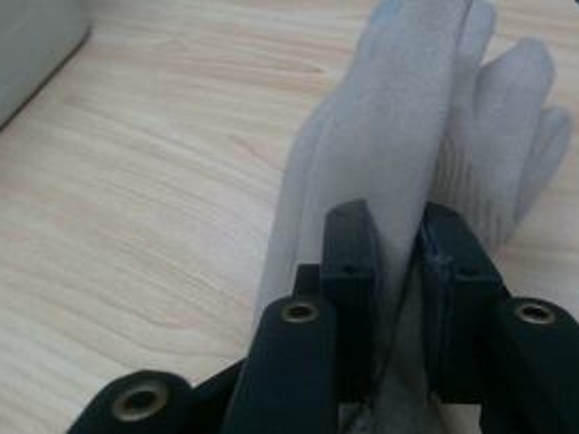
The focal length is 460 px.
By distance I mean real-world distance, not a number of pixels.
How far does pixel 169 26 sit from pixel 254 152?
0.433 ft

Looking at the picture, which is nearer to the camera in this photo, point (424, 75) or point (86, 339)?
point (424, 75)

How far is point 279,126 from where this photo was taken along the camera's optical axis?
0.790 feet

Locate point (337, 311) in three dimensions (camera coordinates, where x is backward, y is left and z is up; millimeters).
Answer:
(-71, -8, -15)

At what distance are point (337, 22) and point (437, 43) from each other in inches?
6.89

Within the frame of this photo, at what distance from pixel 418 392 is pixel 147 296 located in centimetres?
14.4

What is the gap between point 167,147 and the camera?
9.86 inches

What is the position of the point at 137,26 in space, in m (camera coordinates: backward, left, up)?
(-0.317, 0.099, 0.125)

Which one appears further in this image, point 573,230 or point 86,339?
point 86,339

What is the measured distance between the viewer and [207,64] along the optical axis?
280mm

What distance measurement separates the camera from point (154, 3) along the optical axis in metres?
0.329

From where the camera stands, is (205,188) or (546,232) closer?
(546,232)

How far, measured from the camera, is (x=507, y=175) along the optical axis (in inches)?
5.31

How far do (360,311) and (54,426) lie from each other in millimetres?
159

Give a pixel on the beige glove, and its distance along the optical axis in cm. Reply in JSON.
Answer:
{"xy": [426, 126], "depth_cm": 10.6}

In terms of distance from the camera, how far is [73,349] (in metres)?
0.199

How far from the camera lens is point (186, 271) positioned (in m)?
0.206

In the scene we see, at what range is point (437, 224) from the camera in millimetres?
93
